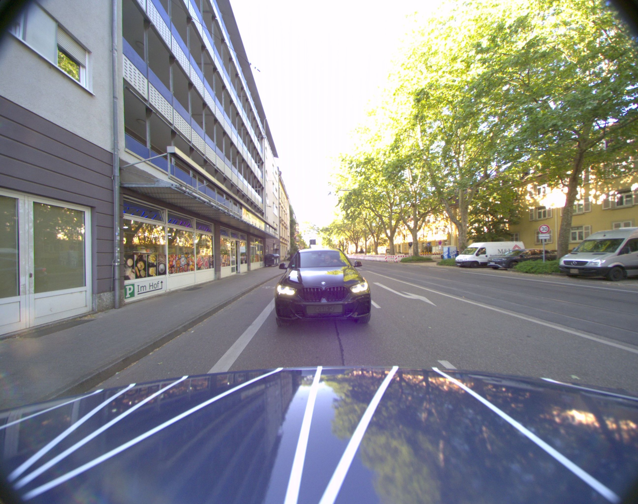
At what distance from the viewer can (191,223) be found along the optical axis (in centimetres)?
989

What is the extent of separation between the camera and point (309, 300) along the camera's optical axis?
170 inches

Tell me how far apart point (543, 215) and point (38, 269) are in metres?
39.9

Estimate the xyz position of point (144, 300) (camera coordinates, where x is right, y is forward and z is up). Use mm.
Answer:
(-5377, 6853, -1404)

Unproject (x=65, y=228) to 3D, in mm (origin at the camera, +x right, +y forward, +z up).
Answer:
(-5387, 4735, 554)

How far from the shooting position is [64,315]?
15.1 feet

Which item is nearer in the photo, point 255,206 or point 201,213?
point 201,213

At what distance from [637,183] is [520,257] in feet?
44.0

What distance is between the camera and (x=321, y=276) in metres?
5.04

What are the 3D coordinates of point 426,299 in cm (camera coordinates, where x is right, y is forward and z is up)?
(364, 769, -154)

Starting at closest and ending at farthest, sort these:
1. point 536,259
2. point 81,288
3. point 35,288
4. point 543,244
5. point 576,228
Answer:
point 35,288 → point 81,288 → point 536,259 → point 576,228 → point 543,244

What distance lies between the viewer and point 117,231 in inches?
227

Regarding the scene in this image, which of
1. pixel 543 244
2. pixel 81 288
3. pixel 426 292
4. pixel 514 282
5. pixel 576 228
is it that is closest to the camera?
pixel 81 288

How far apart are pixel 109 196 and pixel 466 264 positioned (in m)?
23.8

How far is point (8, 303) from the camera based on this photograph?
3.80 m

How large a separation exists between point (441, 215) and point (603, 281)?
38.5 m

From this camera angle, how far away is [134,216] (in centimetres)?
758

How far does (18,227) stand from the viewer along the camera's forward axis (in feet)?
12.8

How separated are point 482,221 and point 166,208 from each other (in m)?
36.2

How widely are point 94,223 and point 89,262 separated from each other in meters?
0.92

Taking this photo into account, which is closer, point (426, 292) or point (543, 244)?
point (426, 292)

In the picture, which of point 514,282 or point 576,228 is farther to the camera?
point 576,228

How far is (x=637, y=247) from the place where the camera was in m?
11.0
